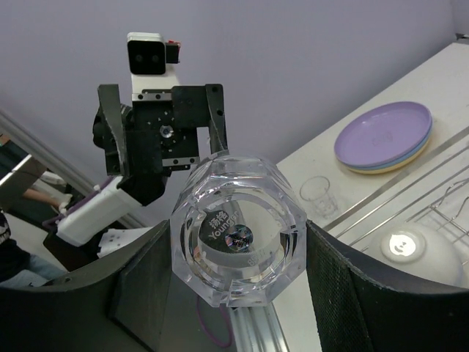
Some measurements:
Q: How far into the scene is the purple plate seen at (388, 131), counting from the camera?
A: 0.624 metres.
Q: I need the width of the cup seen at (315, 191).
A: 0.055 metres.
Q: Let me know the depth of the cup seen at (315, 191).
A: 0.660 metres.
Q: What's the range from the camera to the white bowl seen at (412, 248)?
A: 0.370 metres.
